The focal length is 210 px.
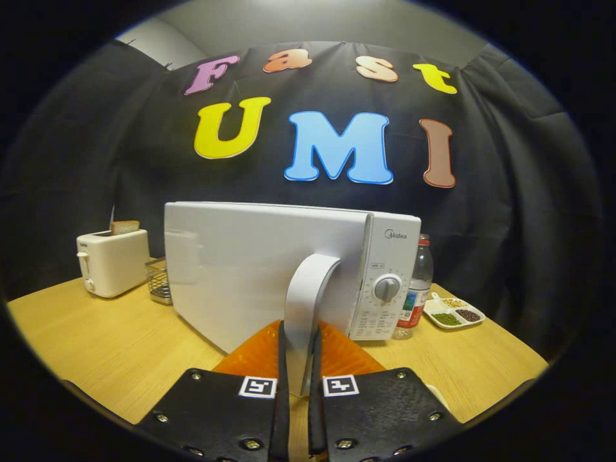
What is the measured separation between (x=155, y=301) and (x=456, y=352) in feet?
2.103

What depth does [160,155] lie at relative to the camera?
68.0 centimetres

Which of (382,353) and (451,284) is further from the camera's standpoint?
(451,284)

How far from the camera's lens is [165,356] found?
0.682ft

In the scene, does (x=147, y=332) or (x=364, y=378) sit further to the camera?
(x=147, y=332)

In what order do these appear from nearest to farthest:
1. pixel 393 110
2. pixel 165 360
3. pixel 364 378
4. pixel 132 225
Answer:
1. pixel 364 378
2. pixel 165 360
3. pixel 132 225
4. pixel 393 110

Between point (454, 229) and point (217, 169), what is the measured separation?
2.946 feet

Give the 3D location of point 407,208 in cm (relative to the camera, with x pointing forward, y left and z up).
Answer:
(64.5, -33.1, 8.9)

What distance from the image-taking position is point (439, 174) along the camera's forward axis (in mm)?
623

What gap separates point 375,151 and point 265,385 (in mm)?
722

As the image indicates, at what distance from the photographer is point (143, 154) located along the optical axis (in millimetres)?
674

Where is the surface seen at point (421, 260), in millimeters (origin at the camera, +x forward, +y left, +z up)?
(306, -186, -54)

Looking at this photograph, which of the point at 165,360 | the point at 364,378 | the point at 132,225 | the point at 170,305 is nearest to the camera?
the point at 364,378

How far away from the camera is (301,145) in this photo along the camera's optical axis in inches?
25.63

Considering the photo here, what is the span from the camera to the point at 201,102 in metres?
0.673

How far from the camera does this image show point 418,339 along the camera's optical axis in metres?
0.299

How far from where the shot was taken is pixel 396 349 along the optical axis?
277 millimetres

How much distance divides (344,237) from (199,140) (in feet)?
2.678

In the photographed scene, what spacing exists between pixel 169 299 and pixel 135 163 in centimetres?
78.2

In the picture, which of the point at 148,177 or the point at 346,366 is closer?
the point at 346,366

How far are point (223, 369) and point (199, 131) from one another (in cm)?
89.7

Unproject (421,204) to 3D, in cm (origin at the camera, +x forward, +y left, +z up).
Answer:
(64.0, -38.9, 10.7)

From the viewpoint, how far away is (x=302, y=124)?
0.646 metres
